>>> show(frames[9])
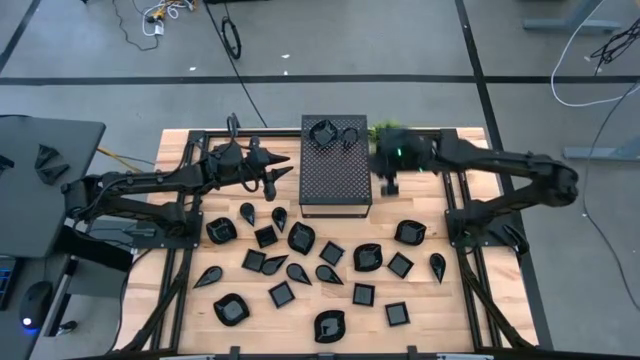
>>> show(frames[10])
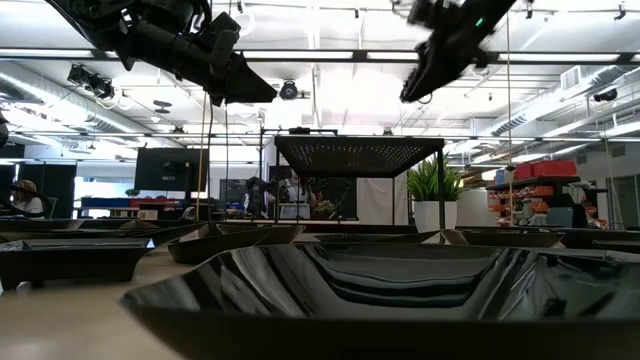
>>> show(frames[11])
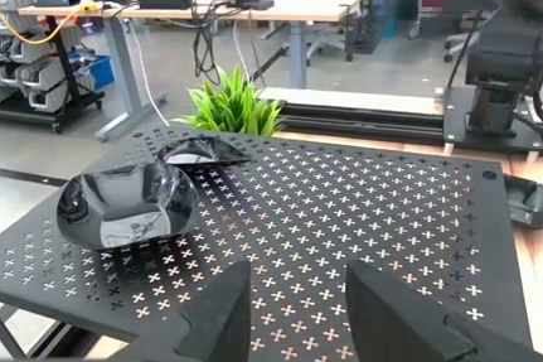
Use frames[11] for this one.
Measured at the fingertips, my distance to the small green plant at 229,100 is 0.351 meters.
